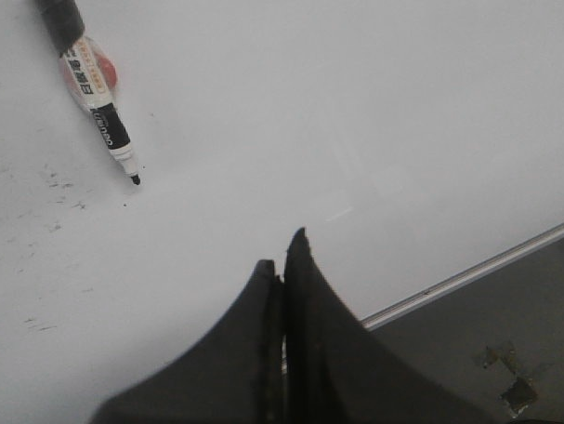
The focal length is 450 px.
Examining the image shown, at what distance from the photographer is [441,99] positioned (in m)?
0.362

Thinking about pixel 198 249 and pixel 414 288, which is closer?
pixel 198 249

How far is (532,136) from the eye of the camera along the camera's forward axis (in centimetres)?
40.3

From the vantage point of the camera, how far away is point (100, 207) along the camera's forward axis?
0.325m

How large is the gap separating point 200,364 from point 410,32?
1.040ft

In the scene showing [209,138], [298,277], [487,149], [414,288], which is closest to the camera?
[298,277]

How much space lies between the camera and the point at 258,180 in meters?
0.350

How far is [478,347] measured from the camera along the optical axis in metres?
1.093

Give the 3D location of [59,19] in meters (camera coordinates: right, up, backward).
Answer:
(-0.119, 0.103, -0.242)

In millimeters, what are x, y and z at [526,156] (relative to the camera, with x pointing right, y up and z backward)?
(222, 50, -411)

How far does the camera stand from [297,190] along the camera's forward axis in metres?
0.364

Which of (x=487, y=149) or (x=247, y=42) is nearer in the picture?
(x=247, y=42)

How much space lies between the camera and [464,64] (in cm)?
35.3

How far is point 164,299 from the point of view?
0.376m

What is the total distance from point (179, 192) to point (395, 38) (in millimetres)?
194

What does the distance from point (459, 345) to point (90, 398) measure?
0.922 meters

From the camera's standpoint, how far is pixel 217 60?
0.300 m

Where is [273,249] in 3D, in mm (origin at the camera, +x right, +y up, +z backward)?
(-7, -31, -383)

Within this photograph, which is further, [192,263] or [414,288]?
[414,288]

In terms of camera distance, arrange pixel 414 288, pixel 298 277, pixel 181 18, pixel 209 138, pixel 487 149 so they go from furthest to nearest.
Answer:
pixel 414 288, pixel 487 149, pixel 209 138, pixel 181 18, pixel 298 277

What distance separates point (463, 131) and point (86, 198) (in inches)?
11.82

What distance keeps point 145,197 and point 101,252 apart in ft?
0.176

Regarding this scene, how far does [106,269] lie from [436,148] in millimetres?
281
